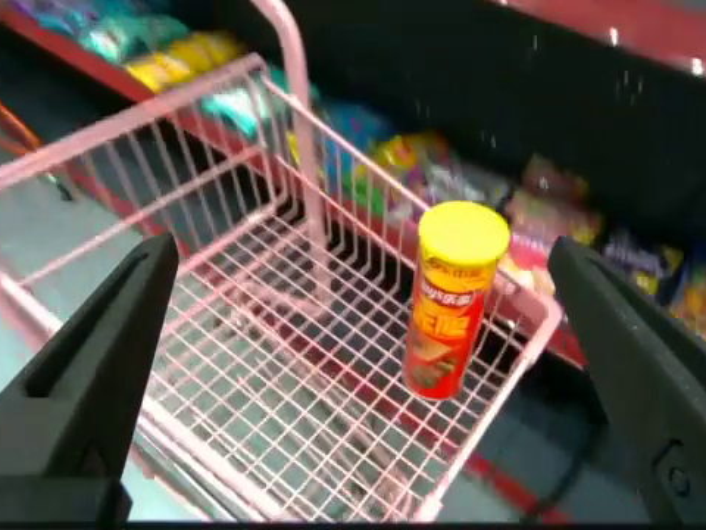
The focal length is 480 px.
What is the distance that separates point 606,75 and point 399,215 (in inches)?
14.76

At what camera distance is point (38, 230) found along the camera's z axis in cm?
130.7

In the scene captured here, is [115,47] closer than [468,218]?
No

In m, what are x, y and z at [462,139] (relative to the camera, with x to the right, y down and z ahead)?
(0.210, -0.243, 0.938)

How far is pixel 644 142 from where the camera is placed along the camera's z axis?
77.2 cm

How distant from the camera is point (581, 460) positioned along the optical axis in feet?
3.239

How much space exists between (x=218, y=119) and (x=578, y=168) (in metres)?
0.644

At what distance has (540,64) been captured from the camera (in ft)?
2.569

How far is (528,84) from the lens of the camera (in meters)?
0.812

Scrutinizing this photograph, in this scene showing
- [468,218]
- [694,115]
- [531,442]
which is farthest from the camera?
[531,442]

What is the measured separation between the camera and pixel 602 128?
0.795 meters

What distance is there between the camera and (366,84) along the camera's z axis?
977 mm

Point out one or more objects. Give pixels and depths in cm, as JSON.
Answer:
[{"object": "tube", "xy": [450, 301], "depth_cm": 38.3}]

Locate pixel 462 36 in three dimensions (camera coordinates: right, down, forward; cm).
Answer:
(18.4, -38.6, 82.0)

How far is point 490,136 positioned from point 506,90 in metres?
0.091

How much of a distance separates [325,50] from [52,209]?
93.8 centimetres

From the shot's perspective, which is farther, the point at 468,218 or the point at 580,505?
the point at 580,505

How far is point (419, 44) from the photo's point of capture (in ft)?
2.852
